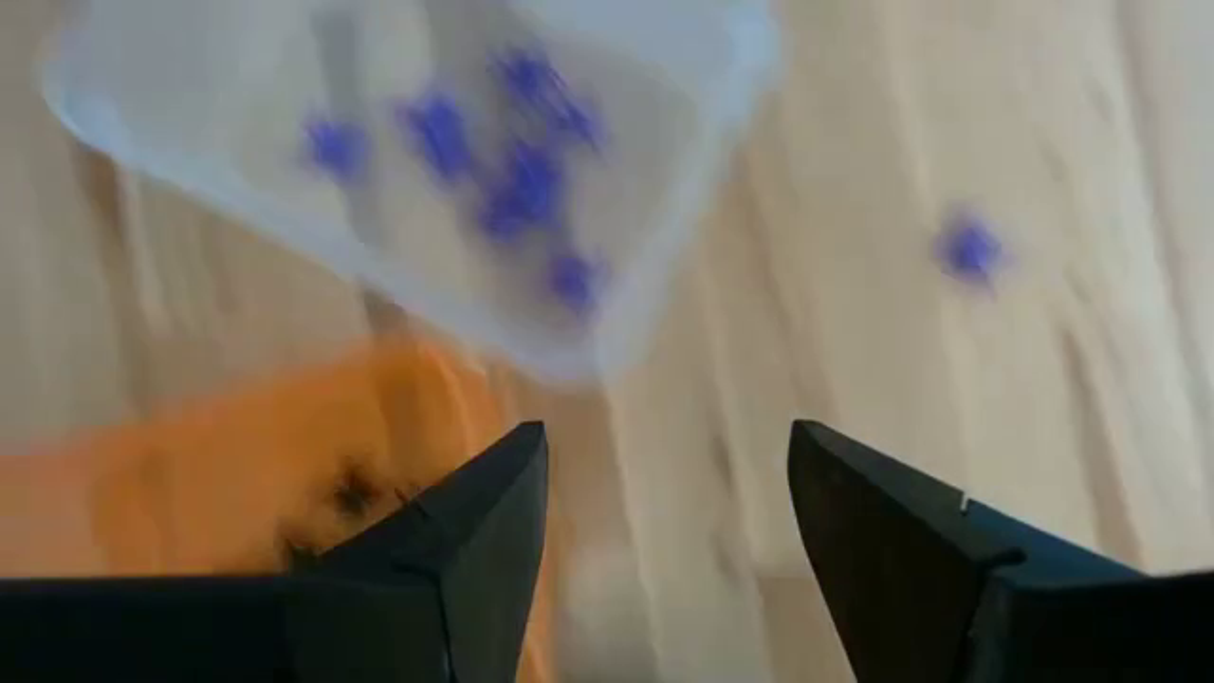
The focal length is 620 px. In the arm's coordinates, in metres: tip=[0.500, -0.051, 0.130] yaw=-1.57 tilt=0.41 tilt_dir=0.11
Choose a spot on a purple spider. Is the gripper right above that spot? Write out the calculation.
Purple spider: pixel (338, 143)
Going straight down, the gripper lands at: (662, 405)
Error right in the image ≈ -0.127 m
Error up in the image ≈ 0.101 m
Image right, in the arm's axes = (cos(yaw), sin(yaw)) = (cos(-1.57), sin(-1.57)) = (0.001, -1.000)
Image up, in the arm's axes = (-sin(yaw), cos(yaw)) = (1.000, 0.001)
Move = error right · image right + error up · image up = -0.127 · (0.001, -1.000) + 0.101 · (1.000, 0.001) = (0.101, 0.127) m
Goal = tip + move = (0.500, -0.051) + (0.101, 0.127) = (0.601, 0.076) m
Distance to move = √(0.101² + 0.127²) = 0.162 m
Lined up (within 0.02 m)? 0.162 ≥ 0.02, so no
